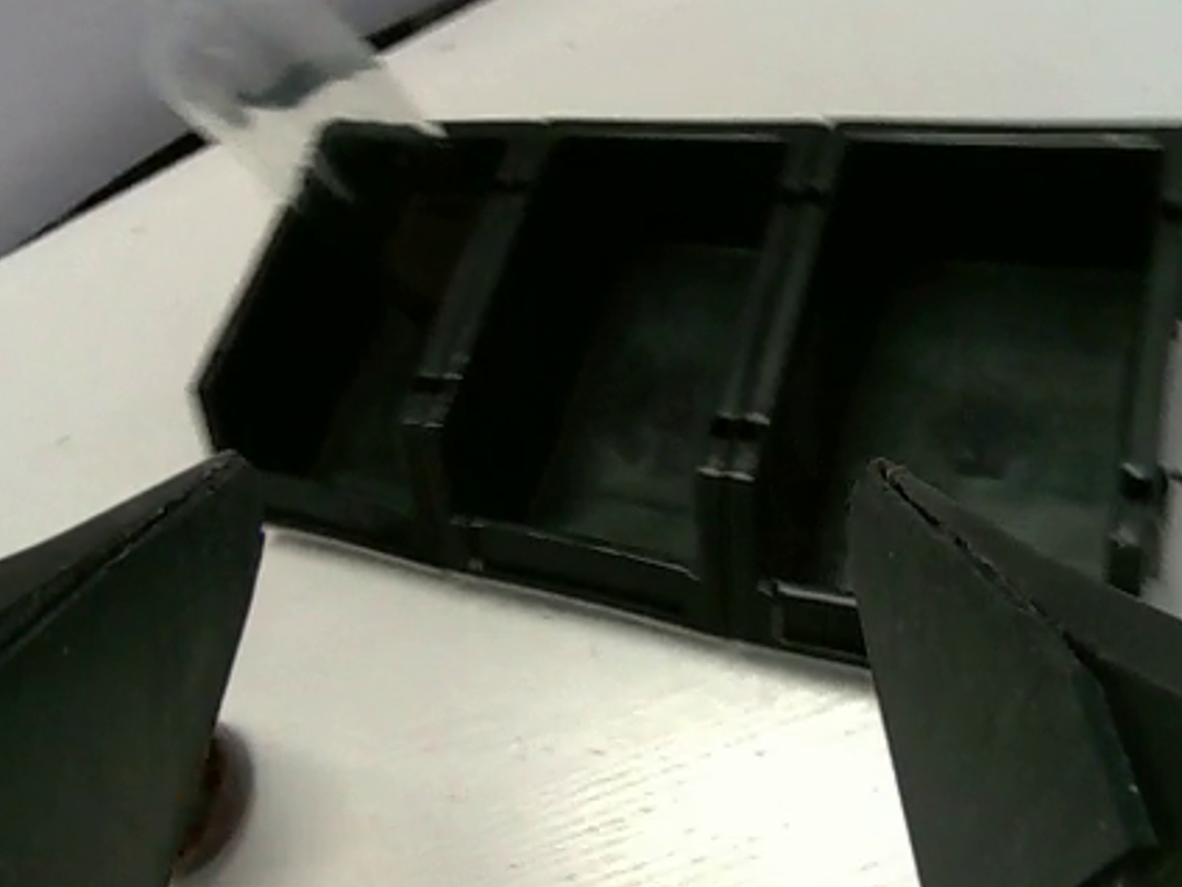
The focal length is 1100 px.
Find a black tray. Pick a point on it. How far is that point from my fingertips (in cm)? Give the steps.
Where the fingertips would meet: at (553, 484), depth: about 14.9 cm
Black tray: at (603, 361), depth: about 47.4 cm
Ahead = object depth - fingertip depth = 47.4 - 14.9 = 32.5 cm
Right of the fingertips: about 0.8 cm
Down from the fingertips: about -1.7 cm
Distance = sqrt(ahead^2 + right^2 + down^2) = sqrt(32.5^2 + 0.8^2 + (-1.7)^2) = 32.6 cm
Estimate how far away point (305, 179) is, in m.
0.41
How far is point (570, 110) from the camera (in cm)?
55.9
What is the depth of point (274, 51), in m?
0.37
